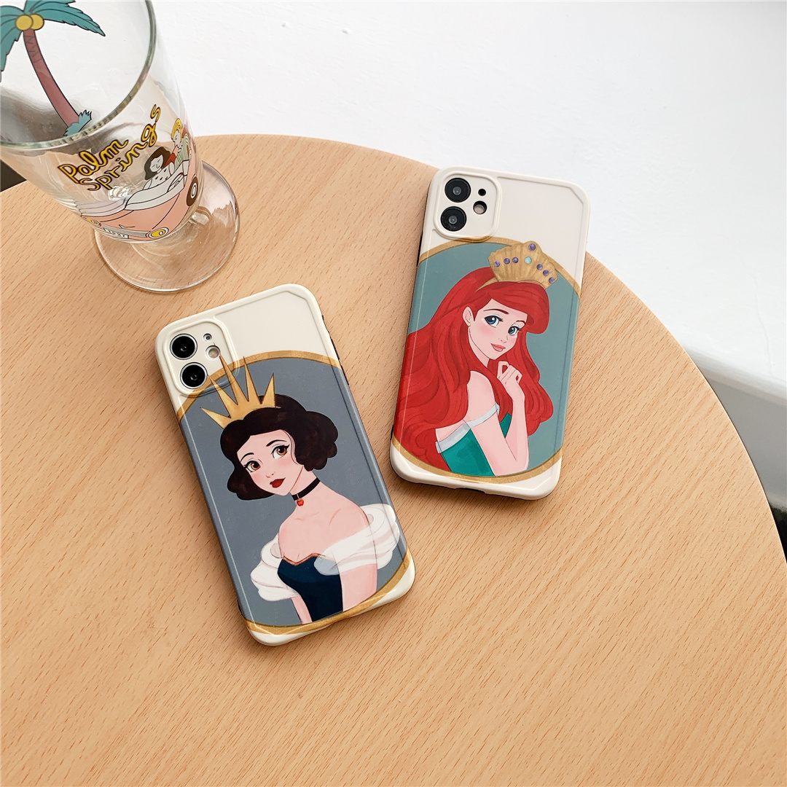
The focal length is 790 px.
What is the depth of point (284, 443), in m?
0.352
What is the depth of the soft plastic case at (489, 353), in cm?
36.9
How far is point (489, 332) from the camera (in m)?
0.363
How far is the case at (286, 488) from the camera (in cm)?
35.8
